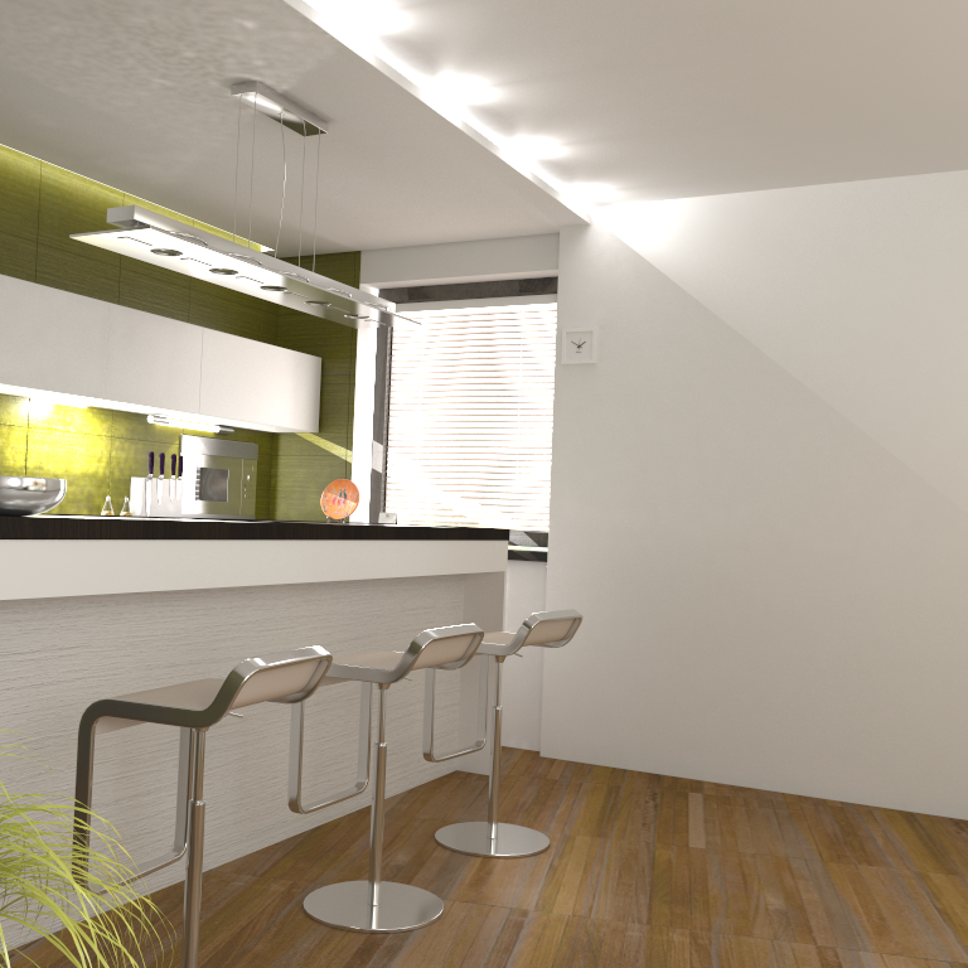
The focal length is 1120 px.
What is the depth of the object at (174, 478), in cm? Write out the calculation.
Edge pixels: (173, 454), (173, 502)
Real span ≈ 24.0 cm
Apparent span = 502 − 454 = 48 px
Depth = focal length × real span / apparent span = 1120 × 24.0 / 48 = 560.0 cm
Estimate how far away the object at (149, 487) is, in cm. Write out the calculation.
Edge pixels: (151, 451), (146, 515)
Real span ≈ 31.5 cm
Apparent span = √((151 − 146)² + (515 − 451)²) = 64 px
Depth = focal length × real span / apparent span = 1120 × 31.5 / 64 = 551.2 cm
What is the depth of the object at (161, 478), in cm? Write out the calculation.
Edge pixels: (160, 453), (162, 504)
Real span ≈ 25.2 cm
Apparent span = √((162 − 160)² + (504 − 453)²) = 51 px
Depth = focal length × real span / apparent span = 1120 × 25.2 / 51 = 553.4 cm
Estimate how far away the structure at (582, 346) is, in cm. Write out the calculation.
Edge pixels: (561, 349), (599, 349)
Real span ≈ 18.8 cm
Apparent span = 599 − 561 = 38 px
Depth = focal length × real span / apparent span = 1120 × 18.8 / 38 = 554.1 cm
